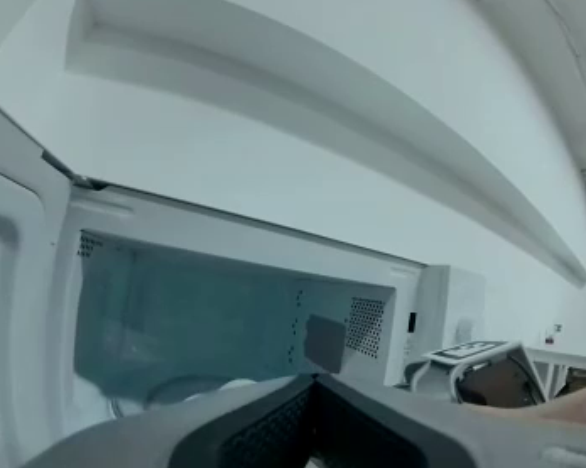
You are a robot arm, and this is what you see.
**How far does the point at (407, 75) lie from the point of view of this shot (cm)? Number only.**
60.0

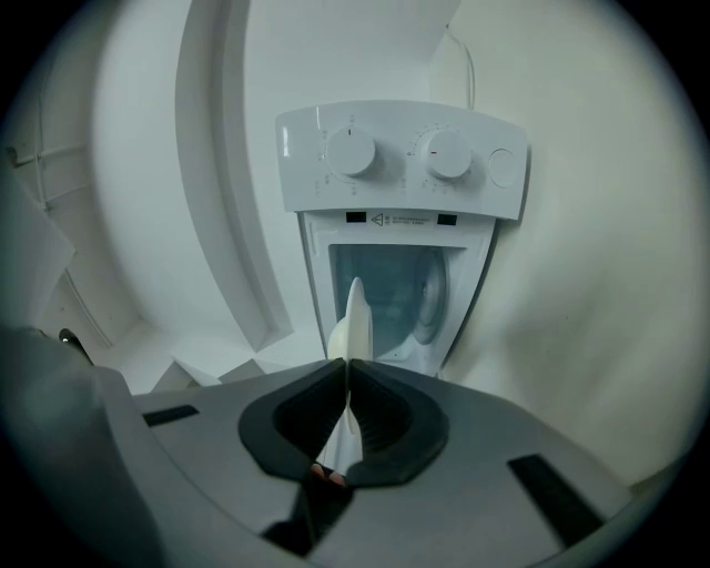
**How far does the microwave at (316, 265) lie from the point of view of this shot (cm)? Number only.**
22.0

